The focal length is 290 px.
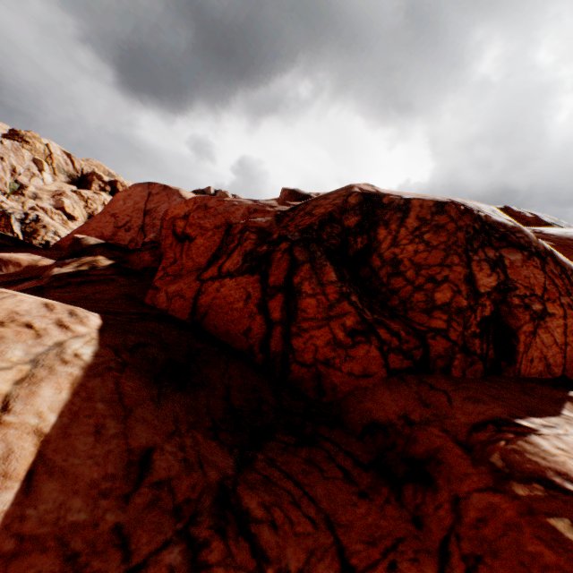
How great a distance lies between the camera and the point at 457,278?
8.71m

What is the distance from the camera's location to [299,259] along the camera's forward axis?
928 cm

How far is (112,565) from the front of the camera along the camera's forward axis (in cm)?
387

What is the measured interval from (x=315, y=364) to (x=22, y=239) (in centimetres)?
3492

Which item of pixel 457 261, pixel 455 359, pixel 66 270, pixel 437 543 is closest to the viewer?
pixel 437 543

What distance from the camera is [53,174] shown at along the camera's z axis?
170ft

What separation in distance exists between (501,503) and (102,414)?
22.7ft

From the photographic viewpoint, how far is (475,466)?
5539mm

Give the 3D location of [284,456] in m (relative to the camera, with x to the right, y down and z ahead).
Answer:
(-0.05, 3.62, 6.11)

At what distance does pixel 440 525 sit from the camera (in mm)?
5422

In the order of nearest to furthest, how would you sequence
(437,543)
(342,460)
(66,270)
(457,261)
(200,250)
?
(437,543) < (342,460) < (457,261) < (200,250) < (66,270)

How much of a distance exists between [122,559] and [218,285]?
311 inches

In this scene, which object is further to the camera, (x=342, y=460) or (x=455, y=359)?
(x=455, y=359)

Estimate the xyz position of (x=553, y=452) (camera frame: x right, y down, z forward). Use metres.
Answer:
(5.13, 3.19, 5.50)

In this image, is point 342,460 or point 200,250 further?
point 200,250

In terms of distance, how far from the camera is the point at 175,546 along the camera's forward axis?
4312 mm

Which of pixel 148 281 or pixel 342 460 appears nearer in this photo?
pixel 342 460

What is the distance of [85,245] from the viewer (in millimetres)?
17297

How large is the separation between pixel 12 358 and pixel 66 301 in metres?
6.44

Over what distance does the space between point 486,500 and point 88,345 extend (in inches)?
310

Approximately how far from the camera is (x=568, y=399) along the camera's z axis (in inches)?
304

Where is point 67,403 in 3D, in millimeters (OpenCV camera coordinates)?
(-3582, 1912, 4688)

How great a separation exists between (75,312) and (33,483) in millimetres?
3112
